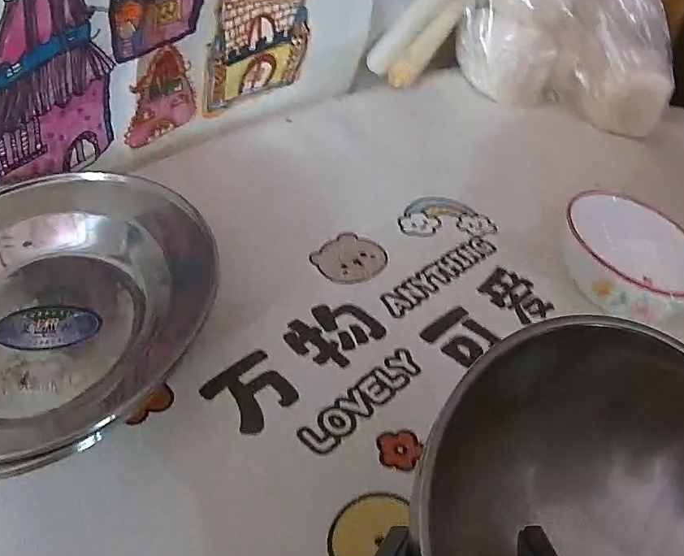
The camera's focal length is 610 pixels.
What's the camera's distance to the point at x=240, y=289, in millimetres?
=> 283 mm
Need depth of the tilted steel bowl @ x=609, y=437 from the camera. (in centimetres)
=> 16.3 cm
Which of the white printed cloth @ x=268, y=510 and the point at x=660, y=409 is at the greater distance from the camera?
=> The white printed cloth @ x=268, y=510
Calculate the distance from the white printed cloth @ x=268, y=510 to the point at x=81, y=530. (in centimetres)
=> 6.8 cm
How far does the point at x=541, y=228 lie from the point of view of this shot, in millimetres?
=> 363 mm
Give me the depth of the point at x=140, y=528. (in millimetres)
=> 189 mm
